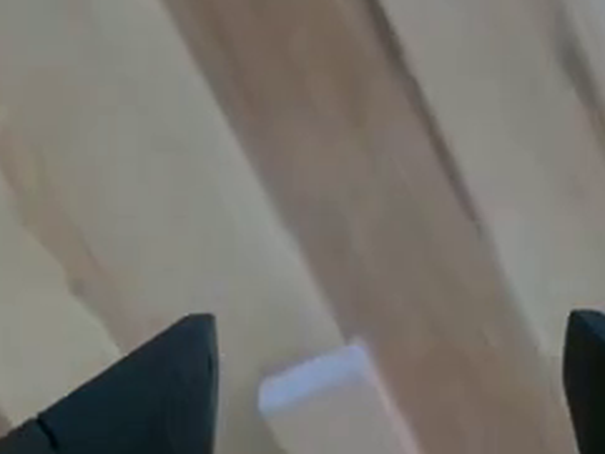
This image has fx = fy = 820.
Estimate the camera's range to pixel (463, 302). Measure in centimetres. Roughly 21.2cm.
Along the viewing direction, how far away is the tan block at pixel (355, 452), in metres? 0.209m from the camera.
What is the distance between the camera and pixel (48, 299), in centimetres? Looks like 20.5cm.
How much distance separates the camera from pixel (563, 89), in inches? It's about 7.6in away.
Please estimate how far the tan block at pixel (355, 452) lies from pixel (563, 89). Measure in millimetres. Around 104mm.
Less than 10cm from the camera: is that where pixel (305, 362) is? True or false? false
